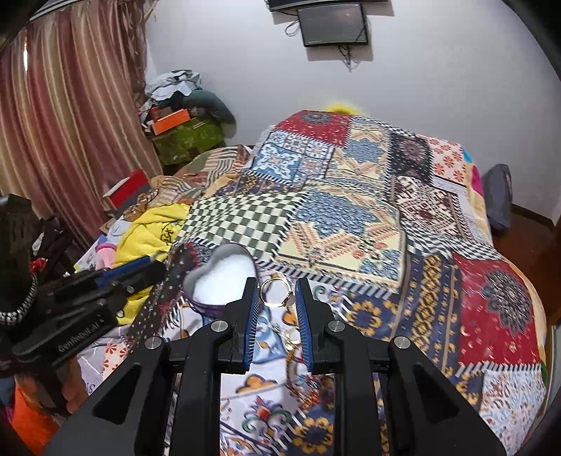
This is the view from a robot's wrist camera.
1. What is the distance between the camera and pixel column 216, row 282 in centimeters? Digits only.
26.5
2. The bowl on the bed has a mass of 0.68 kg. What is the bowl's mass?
The bowl's mass is 0.68 kg.
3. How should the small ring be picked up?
Grip its band gently with the fingertips, using light force so it doesn't bend or slip.
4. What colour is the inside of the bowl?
The inside of the bowl is white.
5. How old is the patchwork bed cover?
I can't tell the bed cover's age from the photo.
